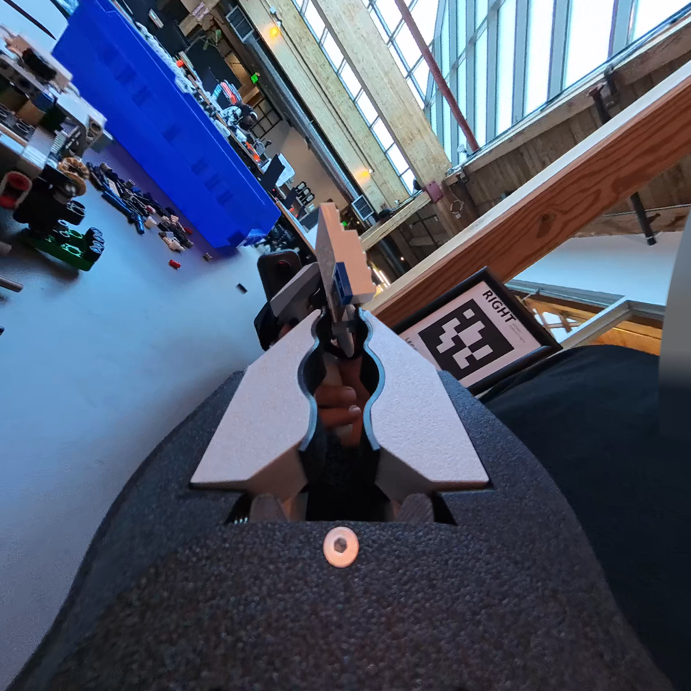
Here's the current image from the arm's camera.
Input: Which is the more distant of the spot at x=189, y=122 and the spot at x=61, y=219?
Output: the spot at x=189, y=122
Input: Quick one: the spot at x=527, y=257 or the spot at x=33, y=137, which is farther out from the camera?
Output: the spot at x=527, y=257
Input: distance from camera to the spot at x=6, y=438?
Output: around 4.3 inches
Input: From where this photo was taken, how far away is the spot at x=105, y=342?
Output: around 6.8 inches
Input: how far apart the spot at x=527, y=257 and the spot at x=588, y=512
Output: around 32.4 inches
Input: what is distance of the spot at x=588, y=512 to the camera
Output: around 7.4 inches
